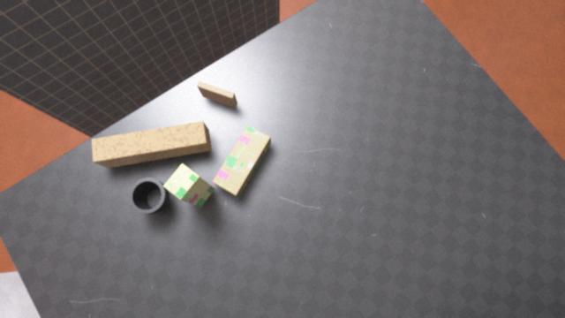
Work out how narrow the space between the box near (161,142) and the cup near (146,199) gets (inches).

1.4 in

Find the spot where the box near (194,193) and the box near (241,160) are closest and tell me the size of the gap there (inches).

0.2 in

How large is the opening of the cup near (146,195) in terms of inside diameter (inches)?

1.5 in

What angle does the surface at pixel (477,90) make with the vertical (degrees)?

90°

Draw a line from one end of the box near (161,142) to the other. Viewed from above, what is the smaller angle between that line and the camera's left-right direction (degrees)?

10°

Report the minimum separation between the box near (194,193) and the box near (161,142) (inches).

1.5 in

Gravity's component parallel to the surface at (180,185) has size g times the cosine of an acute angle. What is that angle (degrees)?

90°

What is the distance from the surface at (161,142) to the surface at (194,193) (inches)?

3.9 in

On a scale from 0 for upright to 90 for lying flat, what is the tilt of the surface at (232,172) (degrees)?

90°

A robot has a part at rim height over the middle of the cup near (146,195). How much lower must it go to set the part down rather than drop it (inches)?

1.5 in

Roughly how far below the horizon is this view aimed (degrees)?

77°

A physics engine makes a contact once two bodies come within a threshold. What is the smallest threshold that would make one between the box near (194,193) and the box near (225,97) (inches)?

4.7 in

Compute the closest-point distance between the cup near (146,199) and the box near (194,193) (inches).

0.7 in

